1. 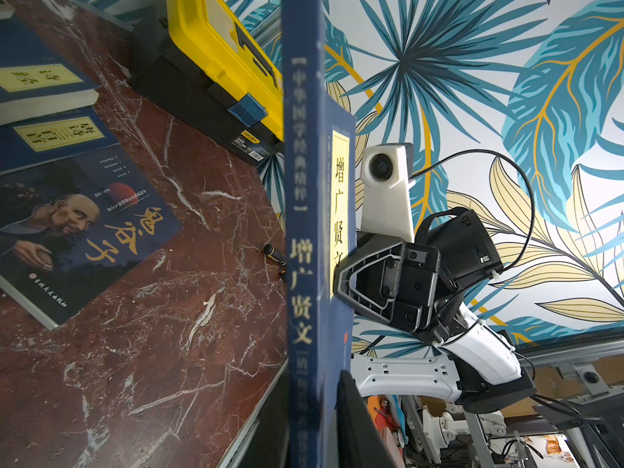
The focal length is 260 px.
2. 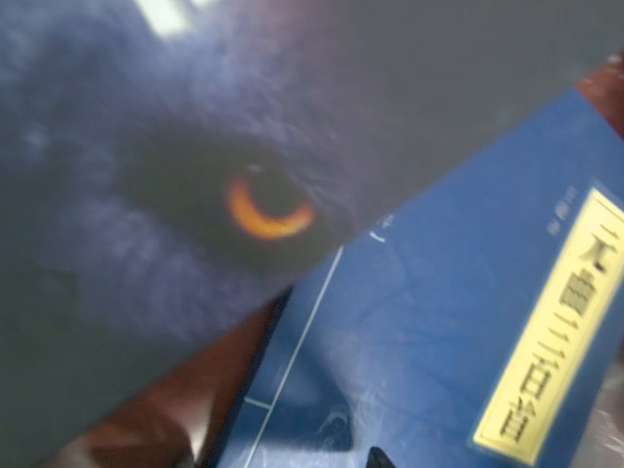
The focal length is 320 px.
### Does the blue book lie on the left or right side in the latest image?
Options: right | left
right

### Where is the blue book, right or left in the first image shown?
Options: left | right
left

